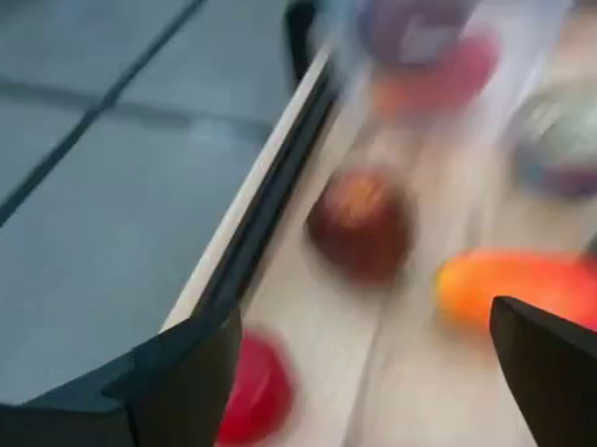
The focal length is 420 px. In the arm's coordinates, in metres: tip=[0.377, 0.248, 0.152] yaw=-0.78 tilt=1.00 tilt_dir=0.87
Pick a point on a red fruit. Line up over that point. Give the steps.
Red fruit: at (257, 410)
Going straight down, the gripper lands at: (389, 434)
Offset right in the image ≈ -0.064 m
Offset up in the image ≈ 0.004 m
Image right, in the arm's axes = (cos(yaw), sin(yaw)) = (cos(-0.78), sin(-0.78)) = (0.711, -0.703)
Image up, in the arm's axes = (-sin(yaw), cos(yaw)) = (0.703, 0.711)
Move = offset right × image right + offset up × image up = -0.064 × (0.711, -0.703) + 0.004 × (0.703, 0.711) = (-0.043, 0.048) m
Goal = tip + move = (0.377, 0.248) + (-0.043, 0.048) = (0.334, 0.296) m
Distance to move = √((-0.043)² + 0.048²) = 0.064 m
Lined up before moving (within 0.02 m)? 0.064 ≥ 0.02, so no
